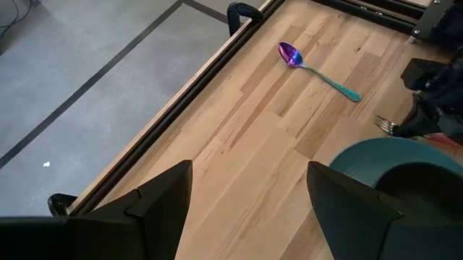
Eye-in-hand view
Which side of the fingers is the fork at (383,123) on, and how far over? No need to be exact. Tell me briefly.
My estimate is 272mm to the right.

how far do the fingers have to go forward to get to the fork at (383,123)
No need to be exact. Tell me briefly.
322mm more.

